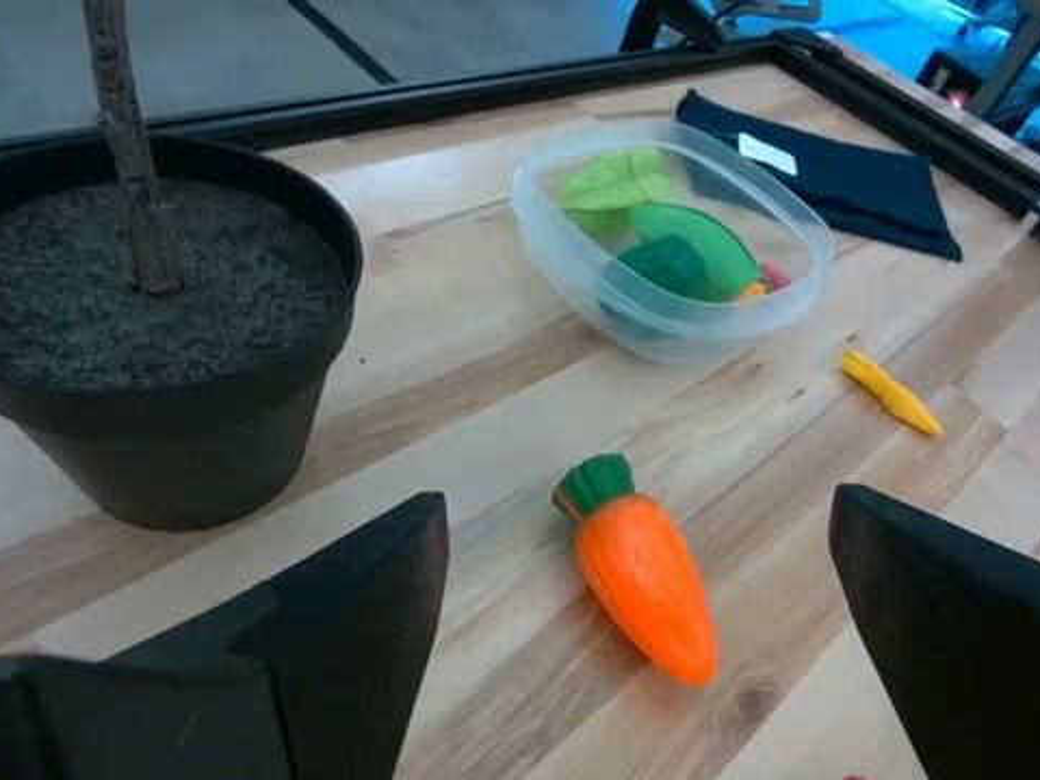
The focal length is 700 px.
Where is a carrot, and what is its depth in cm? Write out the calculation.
Position in the image: (635, 560)
Endpoints: (581, 466), (705, 682)
Size in the image = √((705 - 581)² + (682 - 466)²) = 249 px
Physical size ≈ 9.1 cm
Depth = focal length · physical size / size in the image = 700 · 9.1 / 249 = 25.6 cm
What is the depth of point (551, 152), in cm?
43.2
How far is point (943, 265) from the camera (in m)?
0.536
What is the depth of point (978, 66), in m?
2.145
